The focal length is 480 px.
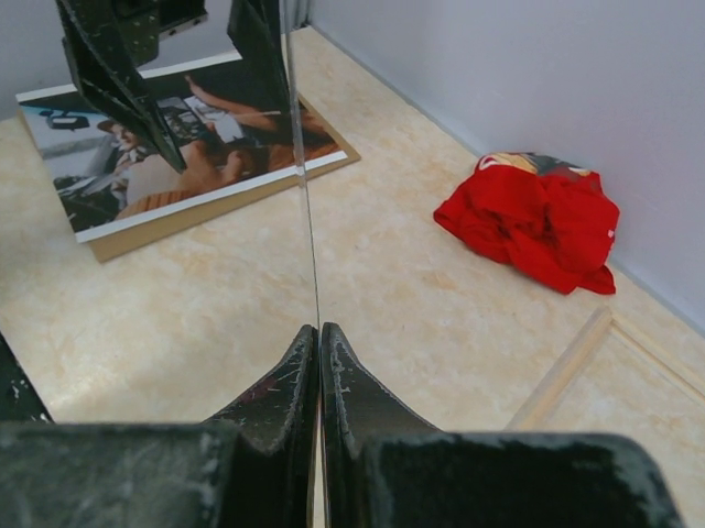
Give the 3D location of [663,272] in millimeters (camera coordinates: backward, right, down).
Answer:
(-714, 458, 12)

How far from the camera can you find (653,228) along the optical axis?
2.280 ft

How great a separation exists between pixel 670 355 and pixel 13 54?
100.0 cm

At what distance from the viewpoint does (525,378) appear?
1.917ft

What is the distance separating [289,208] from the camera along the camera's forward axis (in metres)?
0.660

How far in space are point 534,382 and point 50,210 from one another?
63.6cm

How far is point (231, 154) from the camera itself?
27.28 inches

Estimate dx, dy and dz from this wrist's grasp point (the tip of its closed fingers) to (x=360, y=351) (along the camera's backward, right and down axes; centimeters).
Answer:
(-41.1, 1.9, 8.1)

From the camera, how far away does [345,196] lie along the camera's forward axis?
69.5 centimetres

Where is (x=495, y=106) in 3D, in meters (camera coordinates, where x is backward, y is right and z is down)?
(-0.785, 0.232, -0.258)

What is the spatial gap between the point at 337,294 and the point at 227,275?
138 mm

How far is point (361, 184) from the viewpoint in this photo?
0.718 m

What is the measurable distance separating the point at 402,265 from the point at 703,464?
424mm

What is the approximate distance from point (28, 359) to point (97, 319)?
0.075 m

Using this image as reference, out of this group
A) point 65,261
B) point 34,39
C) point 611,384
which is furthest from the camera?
point 34,39

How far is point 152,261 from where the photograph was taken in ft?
1.867

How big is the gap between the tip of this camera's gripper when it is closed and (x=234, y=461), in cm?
11.3

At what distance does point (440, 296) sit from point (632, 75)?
379 mm

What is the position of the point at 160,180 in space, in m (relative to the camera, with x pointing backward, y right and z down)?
(-0.638, -0.262, -0.113)

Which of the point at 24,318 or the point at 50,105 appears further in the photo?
the point at 50,105

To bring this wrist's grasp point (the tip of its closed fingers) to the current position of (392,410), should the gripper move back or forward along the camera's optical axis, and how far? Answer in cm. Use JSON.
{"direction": "back", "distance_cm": 6.6}

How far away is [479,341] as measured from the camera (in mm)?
600

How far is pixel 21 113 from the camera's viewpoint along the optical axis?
66.2 cm

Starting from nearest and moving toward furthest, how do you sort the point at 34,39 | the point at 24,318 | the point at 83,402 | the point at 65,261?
the point at 83,402
the point at 24,318
the point at 65,261
the point at 34,39

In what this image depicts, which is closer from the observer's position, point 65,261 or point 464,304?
point 65,261

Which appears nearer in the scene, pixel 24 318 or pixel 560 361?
pixel 24 318

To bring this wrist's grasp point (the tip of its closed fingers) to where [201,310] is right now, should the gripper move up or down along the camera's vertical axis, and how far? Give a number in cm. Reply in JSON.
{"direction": "down", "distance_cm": 3.3}
